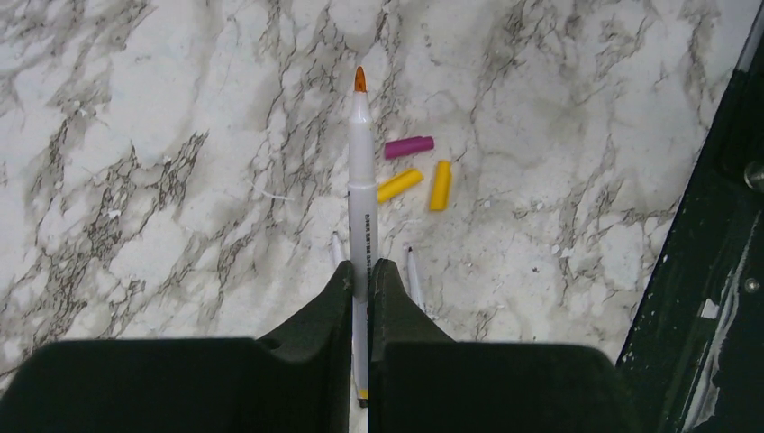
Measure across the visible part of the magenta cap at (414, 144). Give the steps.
True size ≈ 4.1 cm
Endpoints: (384, 151), (433, 140)
Apparent size = √((433 - 384)² + (151 - 140)²) = 50 px
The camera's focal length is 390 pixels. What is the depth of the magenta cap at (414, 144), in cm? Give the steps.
Depth = focal length · true size / apparent size = 390 · 4.1 / 50 = 32.0 cm
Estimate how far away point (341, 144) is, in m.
0.319
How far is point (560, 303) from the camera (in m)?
0.314
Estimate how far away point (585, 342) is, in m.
0.310
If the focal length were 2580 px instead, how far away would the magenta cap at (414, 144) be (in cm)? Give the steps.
Depth = focal length · true size / apparent size = 2580 · 4.1 / 50 = 211.6 cm
